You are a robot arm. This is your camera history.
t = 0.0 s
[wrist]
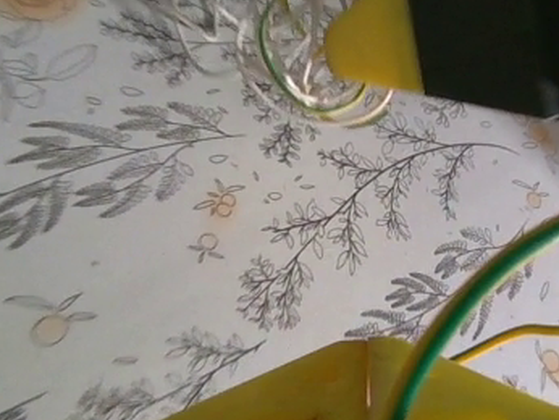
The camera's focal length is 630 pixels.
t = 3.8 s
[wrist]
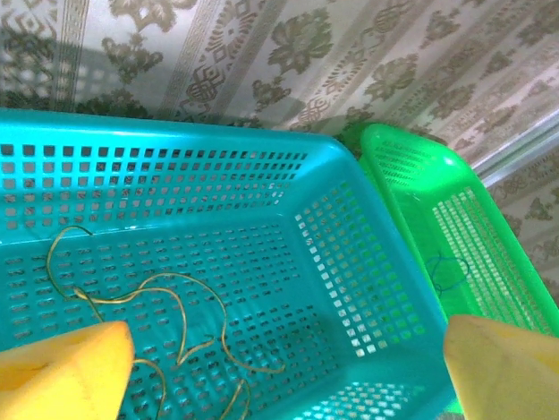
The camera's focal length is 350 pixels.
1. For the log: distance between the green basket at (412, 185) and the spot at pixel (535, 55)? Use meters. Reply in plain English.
The segment joining the green basket at (412, 185) and the spot at pixel (535, 55) has a length of 0.241 m.
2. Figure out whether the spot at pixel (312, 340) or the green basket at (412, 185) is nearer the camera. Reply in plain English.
Between the spot at pixel (312, 340) and the green basket at (412, 185), the nearer to the camera turns out to be the spot at pixel (312, 340).
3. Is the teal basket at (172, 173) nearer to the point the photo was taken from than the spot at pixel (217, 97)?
Yes.
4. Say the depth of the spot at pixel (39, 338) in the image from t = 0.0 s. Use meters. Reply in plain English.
The depth of the spot at pixel (39, 338) in the image from t = 0.0 s is 0.179 m.
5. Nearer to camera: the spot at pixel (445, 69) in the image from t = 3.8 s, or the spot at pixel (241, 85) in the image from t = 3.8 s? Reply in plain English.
Of the spot at pixel (445, 69) in the image from t = 3.8 s and the spot at pixel (241, 85) in the image from t = 3.8 s, the camera is closer to the spot at pixel (241, 85) in the image from t = 3.8 s.
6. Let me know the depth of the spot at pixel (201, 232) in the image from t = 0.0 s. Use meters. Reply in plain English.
The camera's distance to the spot at pixel (201, 232) in the image from t = 0.0 s comes out to 0.209 m.
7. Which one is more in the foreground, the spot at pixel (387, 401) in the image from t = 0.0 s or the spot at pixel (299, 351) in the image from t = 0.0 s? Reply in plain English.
Of the spot at pixel (299, 351) in the image from t = 0.0 s and the spot at pixel (387, 401) in the image from t = 0.0 s, the one nearer the lens is the spot at pixel (387, 401) in the image from t = 0.0 s.
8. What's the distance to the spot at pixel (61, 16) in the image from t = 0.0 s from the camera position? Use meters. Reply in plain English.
Seen from the camera, the spot at pixel (61, 16) in the image from t = 0.0 s lies at a depth of 0.218 m.
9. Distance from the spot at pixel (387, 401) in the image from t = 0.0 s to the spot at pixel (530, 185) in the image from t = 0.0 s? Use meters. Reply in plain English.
The spot at pixel (530, 185) in the image from t = 0.0 s and the spot at pixel (387, 401) in the image from t = 0.0 s are 0.239 m apart.
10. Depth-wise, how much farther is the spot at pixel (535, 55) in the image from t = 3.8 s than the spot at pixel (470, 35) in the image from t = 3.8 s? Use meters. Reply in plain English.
The depth of the spot at pixel (535, 55) in the image from t = 3.8 s exceeds that of the spot at pixel (470, 35) in the image from t = 3.8 s by 0.067 m.
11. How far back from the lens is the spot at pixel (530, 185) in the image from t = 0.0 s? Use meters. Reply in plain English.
In camera coordinates, the spot at pixel (530, 185) in the image from t = 0.0 s has a depth of 0.285 m.
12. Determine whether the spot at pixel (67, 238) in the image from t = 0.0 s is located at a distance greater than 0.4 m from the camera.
No.
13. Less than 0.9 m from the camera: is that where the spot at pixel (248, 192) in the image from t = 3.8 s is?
Yes.
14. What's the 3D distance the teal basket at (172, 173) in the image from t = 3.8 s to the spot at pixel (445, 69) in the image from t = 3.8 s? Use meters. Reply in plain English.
The straight-line distance between the teal basket at (172, 173) in the image from t = 3.8 s and the spot at pixel (445, 69) in the image from t = 3.8 s is 0.356 m.
